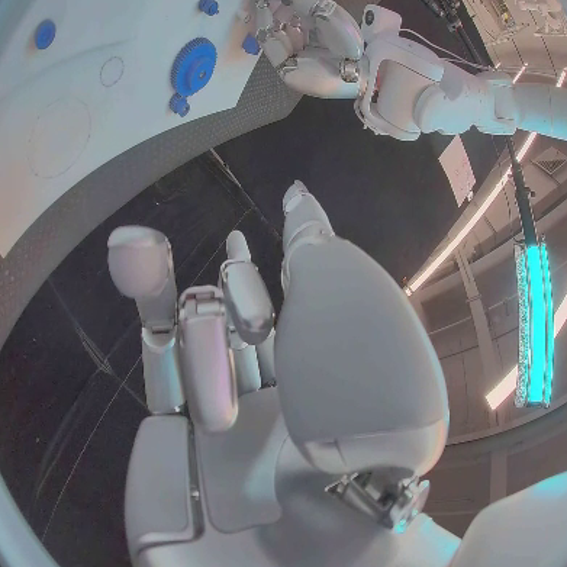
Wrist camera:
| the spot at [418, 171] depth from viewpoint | 841mm |
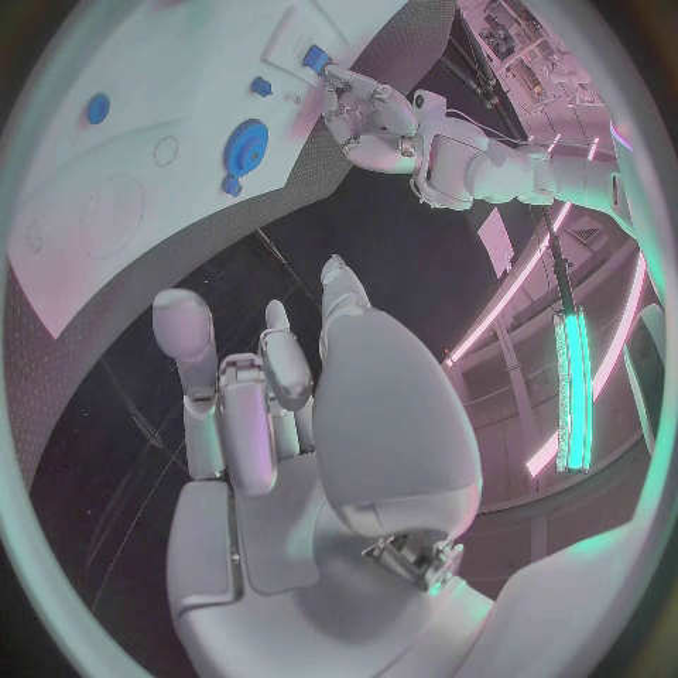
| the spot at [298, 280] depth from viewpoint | 1023mm |
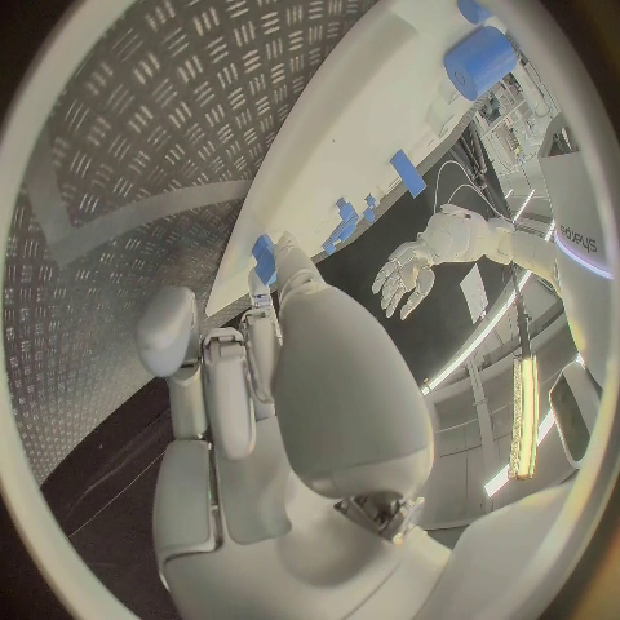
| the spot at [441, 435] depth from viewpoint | 1971mm |
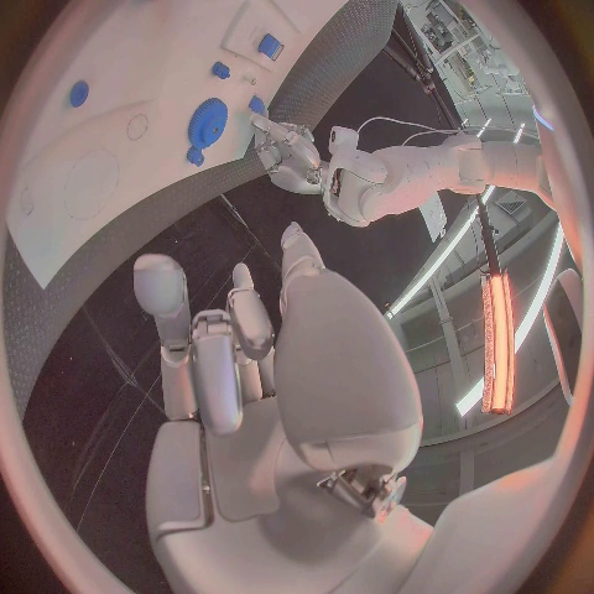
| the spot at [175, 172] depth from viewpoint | 180mm |
